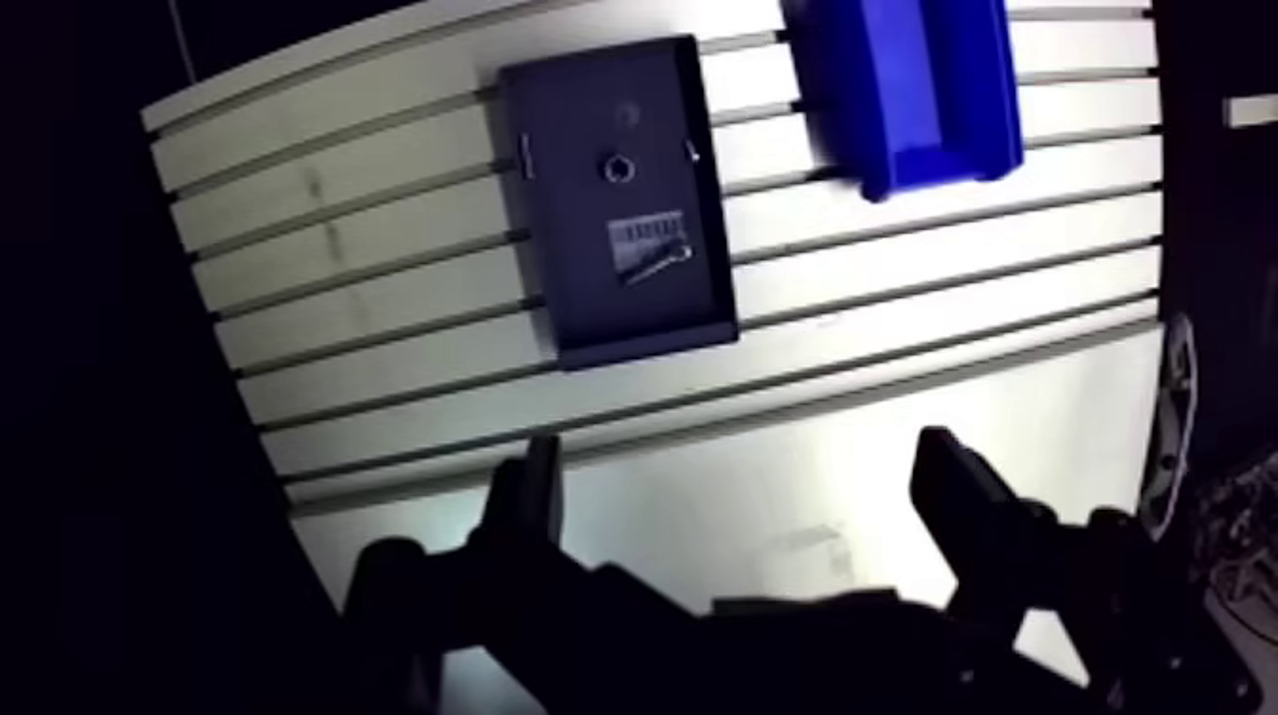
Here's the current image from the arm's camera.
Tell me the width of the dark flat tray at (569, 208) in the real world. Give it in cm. Somewhere near 14.1cm.
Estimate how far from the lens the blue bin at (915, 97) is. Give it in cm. 46.1cm, roughly.
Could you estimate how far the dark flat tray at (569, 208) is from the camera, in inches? The camera is 18.9in from the dark flat tray at (569, 208).
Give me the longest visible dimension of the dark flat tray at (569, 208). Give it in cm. 21.0cm end to end.
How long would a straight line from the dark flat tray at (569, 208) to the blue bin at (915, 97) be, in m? Straight line: 0.258m.
